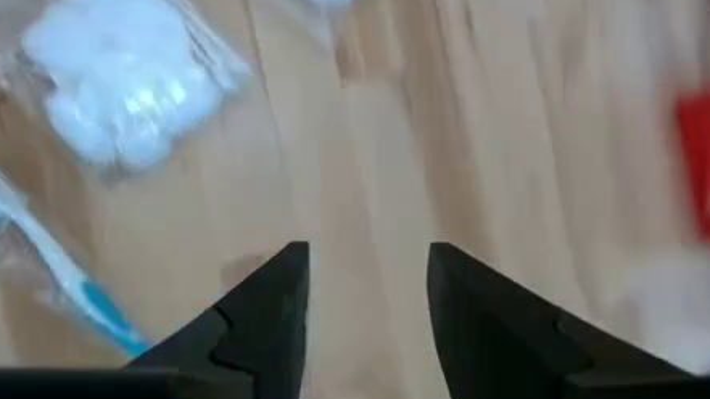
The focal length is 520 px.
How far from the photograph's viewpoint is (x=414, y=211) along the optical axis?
12.14 inches

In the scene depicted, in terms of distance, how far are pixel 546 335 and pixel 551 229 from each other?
31.6cm

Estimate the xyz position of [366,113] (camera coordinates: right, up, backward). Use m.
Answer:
(0.006, 0.049, -0.293)

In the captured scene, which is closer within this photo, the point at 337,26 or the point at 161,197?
the point at 161,197

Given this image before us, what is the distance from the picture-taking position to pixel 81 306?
208 mm

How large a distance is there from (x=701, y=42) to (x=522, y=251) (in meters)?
0.282

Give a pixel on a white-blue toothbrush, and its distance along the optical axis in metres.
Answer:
[49,261], 0.203 metres

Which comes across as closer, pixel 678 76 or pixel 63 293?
pixel 63 293

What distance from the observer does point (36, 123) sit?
209mm

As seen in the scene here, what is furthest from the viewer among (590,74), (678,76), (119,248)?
(678,76)

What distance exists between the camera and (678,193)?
17.36 inches

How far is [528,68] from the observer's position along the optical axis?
35.9 centimetres

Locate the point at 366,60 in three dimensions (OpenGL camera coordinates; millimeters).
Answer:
(6, 79, -294)

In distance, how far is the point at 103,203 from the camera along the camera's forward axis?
22.4cm

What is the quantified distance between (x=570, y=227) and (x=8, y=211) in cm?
33.8

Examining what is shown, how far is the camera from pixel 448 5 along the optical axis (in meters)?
0.326

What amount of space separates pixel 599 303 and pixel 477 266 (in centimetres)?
33.8

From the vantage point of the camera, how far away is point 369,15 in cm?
29.6
